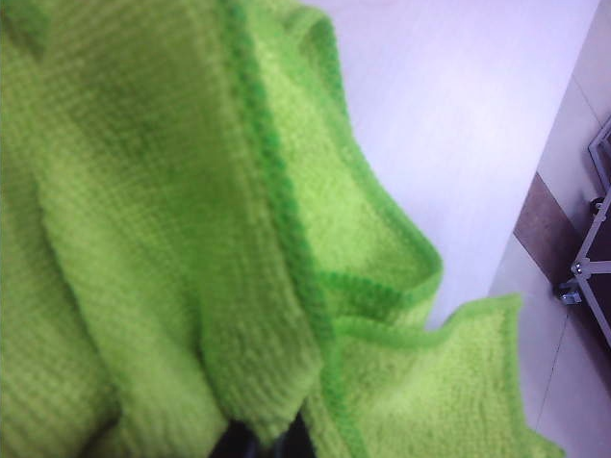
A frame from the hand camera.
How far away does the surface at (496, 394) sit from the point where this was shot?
12.2 centimeters
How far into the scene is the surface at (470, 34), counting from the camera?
17.4 centimeters
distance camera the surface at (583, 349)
162.6 centimeters
